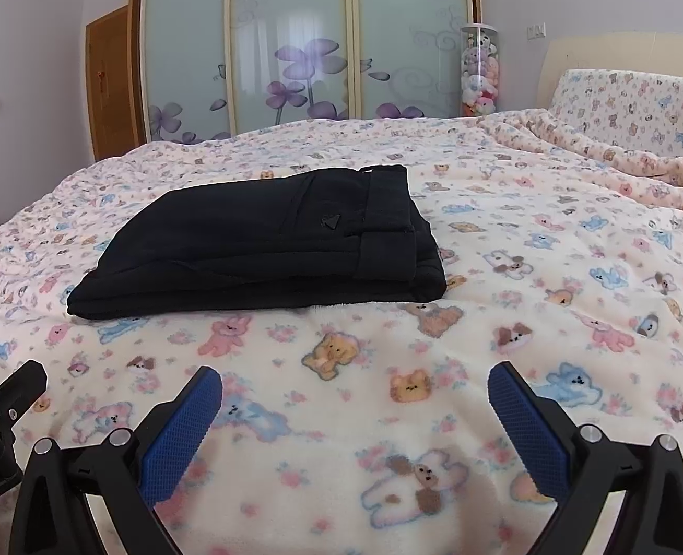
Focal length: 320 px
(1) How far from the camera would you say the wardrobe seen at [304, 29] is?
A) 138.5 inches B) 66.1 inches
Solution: B
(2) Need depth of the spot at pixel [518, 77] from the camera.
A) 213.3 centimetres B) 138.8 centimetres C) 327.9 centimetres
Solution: B
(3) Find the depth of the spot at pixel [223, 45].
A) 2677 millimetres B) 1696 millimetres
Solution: B
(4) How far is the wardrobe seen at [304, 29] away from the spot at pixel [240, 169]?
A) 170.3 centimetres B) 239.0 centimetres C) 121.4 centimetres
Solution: A
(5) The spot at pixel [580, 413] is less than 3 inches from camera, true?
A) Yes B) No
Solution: B
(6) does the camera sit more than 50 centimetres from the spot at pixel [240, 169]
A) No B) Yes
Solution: B
